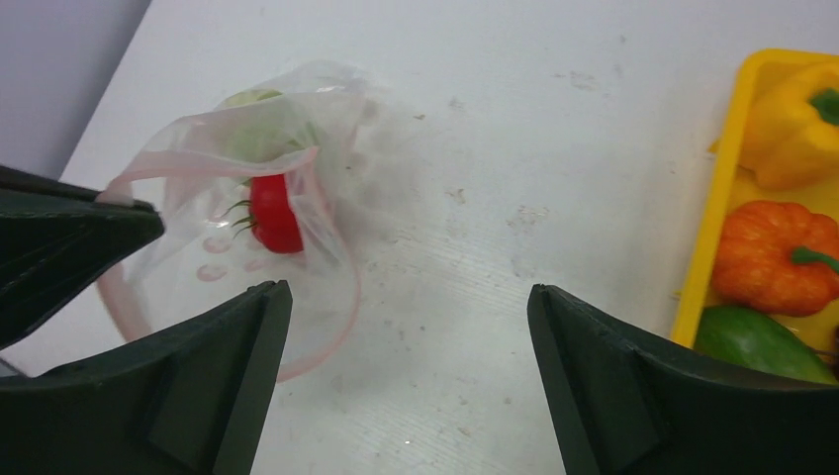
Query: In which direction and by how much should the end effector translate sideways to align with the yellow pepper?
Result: 24.9cm to the right, approximately.
